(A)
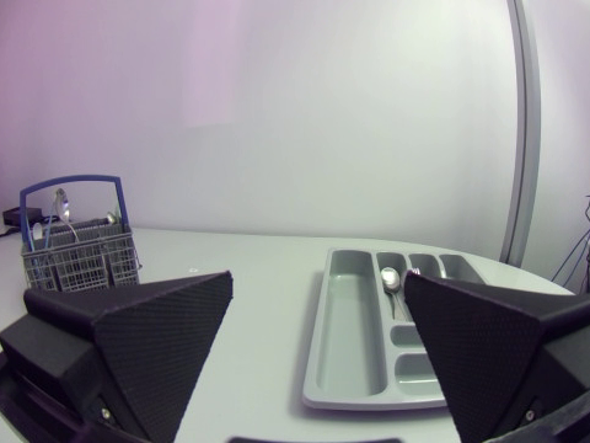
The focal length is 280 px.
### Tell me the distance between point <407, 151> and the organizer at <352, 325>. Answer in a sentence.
A straight line from point <407, 151> to the organizer at <352, 325> would be 559 mm long.

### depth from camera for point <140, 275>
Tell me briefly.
The z-distance from the camera to point <140, 275> is 519 mm.

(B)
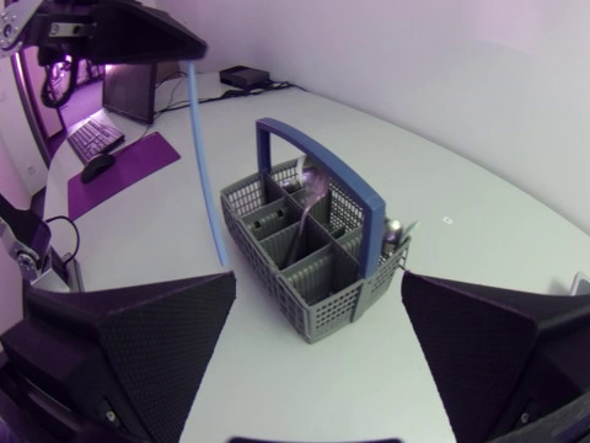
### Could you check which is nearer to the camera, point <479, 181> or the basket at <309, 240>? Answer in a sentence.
Looking at point <479, 181> and the basket at <309, 240>, what sits nearer the lens is the basket at <309, 240>.

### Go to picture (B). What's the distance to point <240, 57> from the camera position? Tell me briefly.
Point <240, 57> is at a depth of 1199 mm.

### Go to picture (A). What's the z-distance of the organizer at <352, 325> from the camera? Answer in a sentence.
The organizer at <352, 325> has a depth from the camera of 389 mm.

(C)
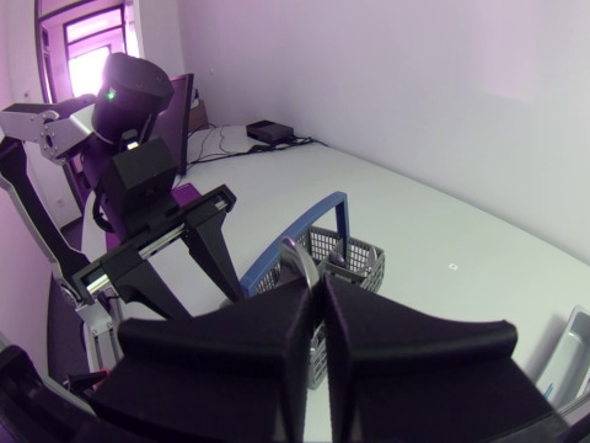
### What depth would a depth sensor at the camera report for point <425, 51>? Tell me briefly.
Point <425, 51> appears at a camera distance of 594 mm.

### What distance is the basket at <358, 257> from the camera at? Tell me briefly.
The depth at the basket at <358, 257> is 462 mm.

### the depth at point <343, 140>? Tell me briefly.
From the lens, point <343, 140> is about 1029 mm away.

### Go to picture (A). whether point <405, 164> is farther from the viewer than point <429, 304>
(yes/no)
yes

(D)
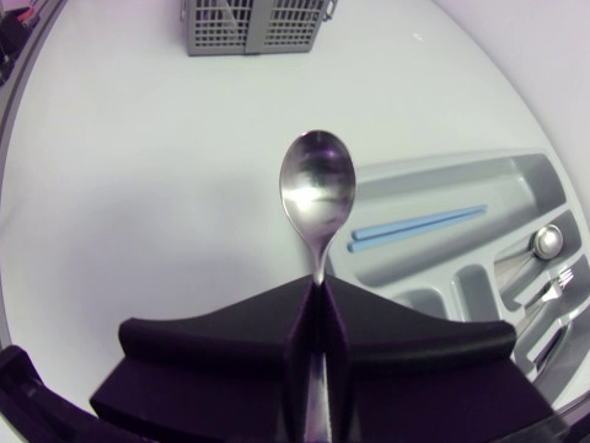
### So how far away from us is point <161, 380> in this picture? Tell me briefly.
The depth at point <161, 380> is 38 mm.

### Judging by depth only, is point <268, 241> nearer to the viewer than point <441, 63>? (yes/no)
yes

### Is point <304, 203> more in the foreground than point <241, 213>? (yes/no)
yes

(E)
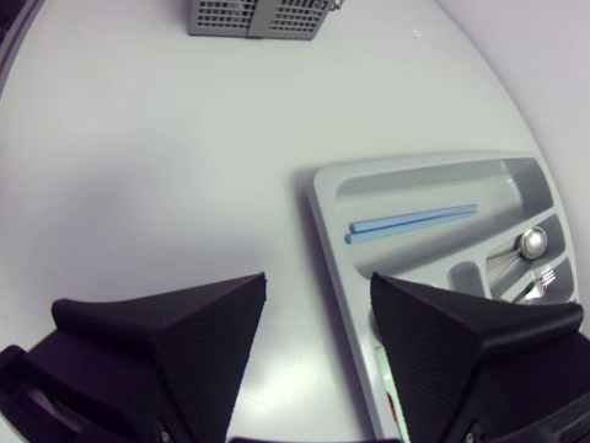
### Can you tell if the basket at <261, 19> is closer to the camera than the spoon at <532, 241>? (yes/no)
yes

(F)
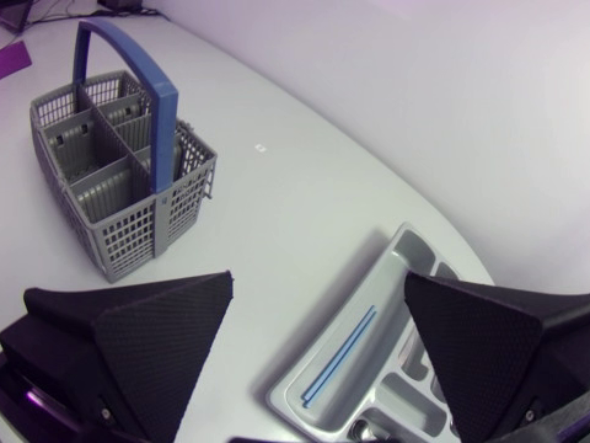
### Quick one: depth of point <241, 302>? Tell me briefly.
Point <241, 302> lies at roughly 314 mm from the camera.

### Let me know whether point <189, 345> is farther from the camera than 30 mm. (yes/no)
yes

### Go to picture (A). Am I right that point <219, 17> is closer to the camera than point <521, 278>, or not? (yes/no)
no

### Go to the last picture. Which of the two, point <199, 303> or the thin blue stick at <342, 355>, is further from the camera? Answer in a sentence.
Of point <199, 303> and the thin blue stick at <342, 355>, the camera is farther from the thin blue stick at <342, 355>.

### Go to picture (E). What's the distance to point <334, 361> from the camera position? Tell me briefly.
Measured from the camera, point <334, 361> is 179 mm away.

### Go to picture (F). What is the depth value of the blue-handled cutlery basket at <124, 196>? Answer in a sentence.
The camera sees the blue-handled cutlery basket at <124, 196> at a depth of 255 mm.

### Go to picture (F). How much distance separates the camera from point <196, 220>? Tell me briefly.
The camera sees point <196, 220> at a depth of 341 mm.

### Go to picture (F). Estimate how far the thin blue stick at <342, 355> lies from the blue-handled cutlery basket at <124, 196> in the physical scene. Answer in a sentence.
From the blue-handled cutlery basket at <124, 196> to the thin blue stick at <342, 355> it is 308 mm.

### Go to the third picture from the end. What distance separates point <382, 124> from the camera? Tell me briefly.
The z-distance from the camera to point <382, 124> is 268 mm.

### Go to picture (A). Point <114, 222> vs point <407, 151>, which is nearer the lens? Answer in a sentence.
Between point <114, 222> and point <407, 151>, the one more in the foreground is point <114, 222>.

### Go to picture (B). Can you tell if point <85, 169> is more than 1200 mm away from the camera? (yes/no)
no

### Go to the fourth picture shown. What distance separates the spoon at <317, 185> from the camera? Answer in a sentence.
The distance between the lens and the spoon at <317, 185> is 96 mm.

